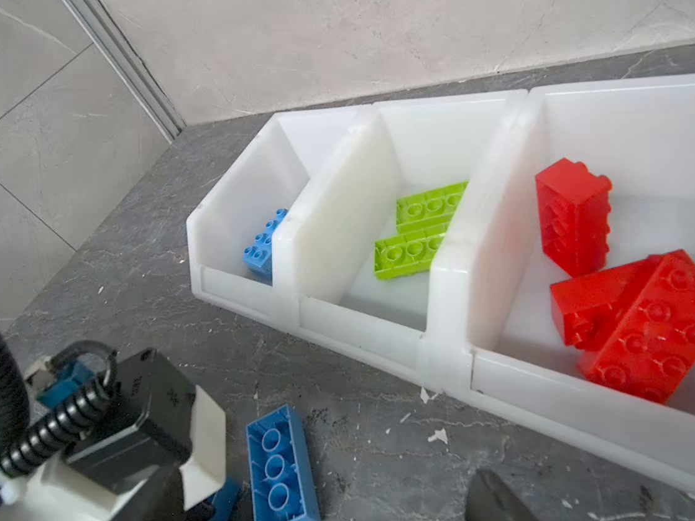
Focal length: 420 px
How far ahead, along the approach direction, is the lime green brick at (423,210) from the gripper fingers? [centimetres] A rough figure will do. Still 25cm.
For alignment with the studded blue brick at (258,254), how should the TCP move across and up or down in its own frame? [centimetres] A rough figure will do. It's 6cm left and 9cm down.
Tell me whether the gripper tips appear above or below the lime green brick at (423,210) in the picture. In the picture, the gripper tips are below the lime green brick at (423,210).
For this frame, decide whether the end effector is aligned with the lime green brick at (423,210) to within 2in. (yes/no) no
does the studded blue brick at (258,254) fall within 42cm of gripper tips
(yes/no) yes
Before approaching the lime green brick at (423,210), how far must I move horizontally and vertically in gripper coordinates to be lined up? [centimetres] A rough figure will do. You'd move 8cm right and 4cm down.
